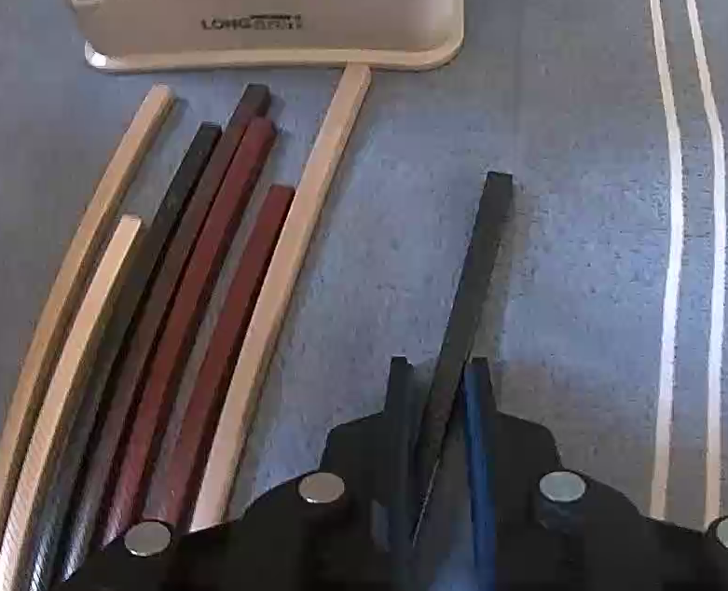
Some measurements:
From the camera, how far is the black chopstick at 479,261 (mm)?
Roughly 139 mm.
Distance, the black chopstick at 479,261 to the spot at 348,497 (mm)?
Roughly 74 mm.
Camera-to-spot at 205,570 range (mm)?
Roughly 75 mm.
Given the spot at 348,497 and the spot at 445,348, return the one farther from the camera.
The spot at 445,348.
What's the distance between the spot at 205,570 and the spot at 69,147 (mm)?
Roughly 145 mm.
